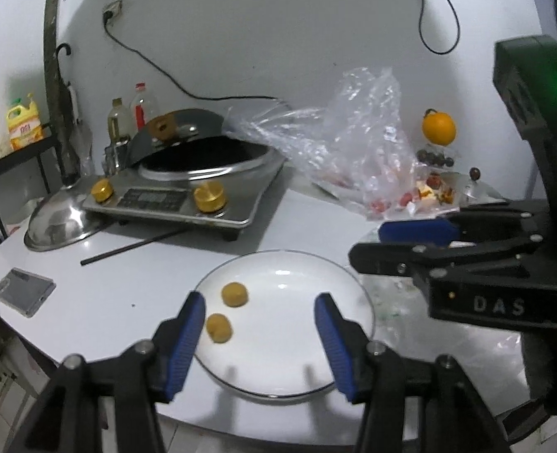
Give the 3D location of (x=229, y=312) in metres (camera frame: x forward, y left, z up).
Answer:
(0.247, 0.049, -0.088)

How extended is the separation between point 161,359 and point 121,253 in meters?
0.343

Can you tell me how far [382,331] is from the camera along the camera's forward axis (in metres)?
0.229

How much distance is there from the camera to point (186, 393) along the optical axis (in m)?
0.171

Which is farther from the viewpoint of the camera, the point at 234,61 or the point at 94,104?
the point at 94,104

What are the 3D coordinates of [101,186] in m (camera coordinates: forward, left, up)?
(0.346, 0.294, 0.071)

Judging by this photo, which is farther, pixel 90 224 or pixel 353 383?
pixel 90 224

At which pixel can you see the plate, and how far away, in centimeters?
[342,274], 27.0 centimeters

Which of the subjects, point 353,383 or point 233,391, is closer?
point 353,383

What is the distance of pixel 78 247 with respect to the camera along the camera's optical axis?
1.151ft

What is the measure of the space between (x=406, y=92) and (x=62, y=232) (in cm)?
93.1

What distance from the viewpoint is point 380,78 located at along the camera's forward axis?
383 mm

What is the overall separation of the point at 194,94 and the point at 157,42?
0.779 feet

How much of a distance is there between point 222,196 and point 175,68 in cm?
60.4

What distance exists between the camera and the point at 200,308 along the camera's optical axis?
109mm

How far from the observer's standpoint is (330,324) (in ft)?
0.310

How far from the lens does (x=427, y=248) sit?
3.98 inches

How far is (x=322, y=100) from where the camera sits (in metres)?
0.646
